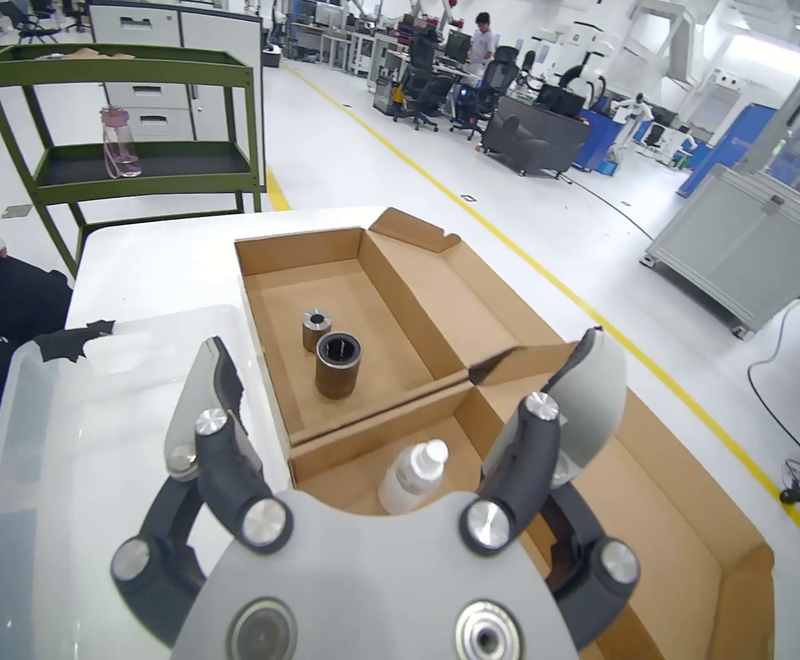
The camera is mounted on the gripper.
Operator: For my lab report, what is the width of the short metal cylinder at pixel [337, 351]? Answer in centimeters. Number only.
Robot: 5
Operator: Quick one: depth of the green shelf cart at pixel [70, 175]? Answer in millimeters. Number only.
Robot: 854
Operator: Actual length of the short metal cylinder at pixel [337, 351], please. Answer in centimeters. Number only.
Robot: 8
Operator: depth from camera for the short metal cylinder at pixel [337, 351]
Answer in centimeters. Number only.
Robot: 35
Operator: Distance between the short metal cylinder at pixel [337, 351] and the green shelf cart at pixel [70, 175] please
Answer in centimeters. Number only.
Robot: 117
